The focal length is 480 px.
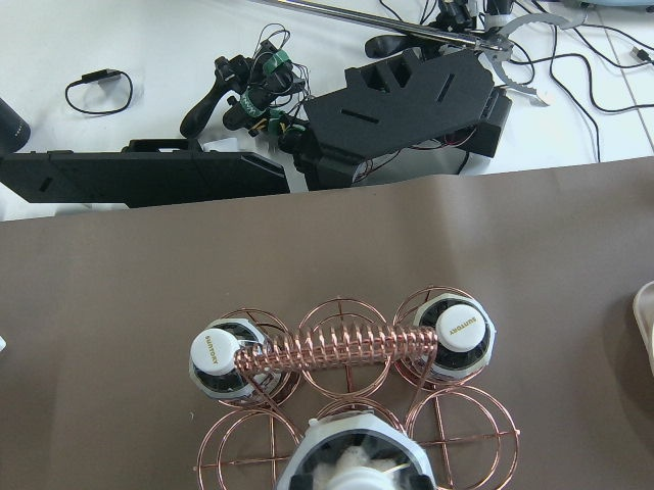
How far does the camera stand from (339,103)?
631mm

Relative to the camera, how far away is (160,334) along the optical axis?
550mm

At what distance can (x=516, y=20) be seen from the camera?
2.471 ft

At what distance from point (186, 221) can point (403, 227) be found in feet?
0.89

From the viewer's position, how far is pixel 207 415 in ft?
1.68

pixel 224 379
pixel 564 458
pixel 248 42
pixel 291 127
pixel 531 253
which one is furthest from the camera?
pixel 248 42

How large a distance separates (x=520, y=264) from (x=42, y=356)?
0.56m

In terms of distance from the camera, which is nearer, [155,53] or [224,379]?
[224,379]

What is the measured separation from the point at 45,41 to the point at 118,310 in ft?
2.06

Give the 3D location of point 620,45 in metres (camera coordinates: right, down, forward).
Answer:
(0.491, -0.339, 0.791)

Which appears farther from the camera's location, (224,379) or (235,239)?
(235,239)

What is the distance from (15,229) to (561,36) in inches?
35.10

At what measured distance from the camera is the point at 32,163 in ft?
1.97

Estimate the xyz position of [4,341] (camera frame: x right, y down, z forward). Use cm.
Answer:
(-38.1, 11.1, 55.9)

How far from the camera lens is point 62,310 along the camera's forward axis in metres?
0.57

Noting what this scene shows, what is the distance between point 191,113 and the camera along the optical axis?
74.5cm

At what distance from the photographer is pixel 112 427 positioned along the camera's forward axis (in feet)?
1.69

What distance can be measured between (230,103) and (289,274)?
321 mm

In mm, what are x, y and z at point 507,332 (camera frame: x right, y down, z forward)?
(198, 93, 524)

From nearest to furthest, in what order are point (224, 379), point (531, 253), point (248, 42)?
point (224, 379) → point (531, 253) → point (248, 42)

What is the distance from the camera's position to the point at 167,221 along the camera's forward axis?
60.5 cm

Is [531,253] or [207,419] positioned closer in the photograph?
[207,419]

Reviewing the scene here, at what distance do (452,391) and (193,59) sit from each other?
69.9 cm
